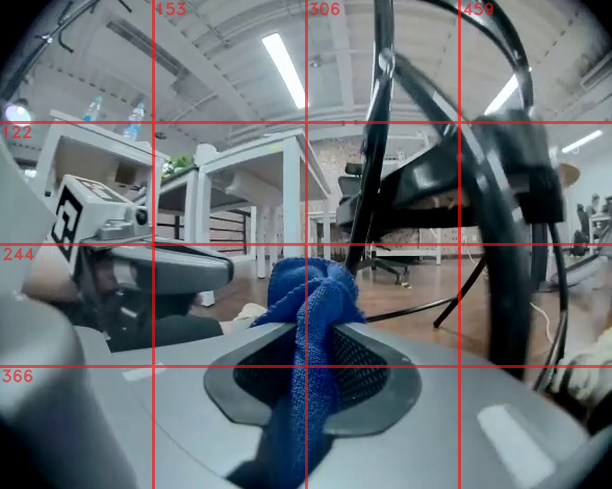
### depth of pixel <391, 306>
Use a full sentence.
Along the camera's viewing axis, pixel <391, 306> is 692 mm out.

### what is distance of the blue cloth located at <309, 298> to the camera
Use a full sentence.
The blue cloth located at <309, 298> is at a depth of 97 mm.

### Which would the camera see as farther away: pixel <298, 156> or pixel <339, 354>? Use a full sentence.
Seen from the camera, of pixel <298, 156> and pixel <339, 354> the further one is pixel <298, 156>.

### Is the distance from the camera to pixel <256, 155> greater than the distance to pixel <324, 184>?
no

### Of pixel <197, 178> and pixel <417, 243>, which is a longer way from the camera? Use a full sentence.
Ranking pixel <197, 178> and pixel <417, 243> by depth, the farther comes out as pixel <417, 243>.

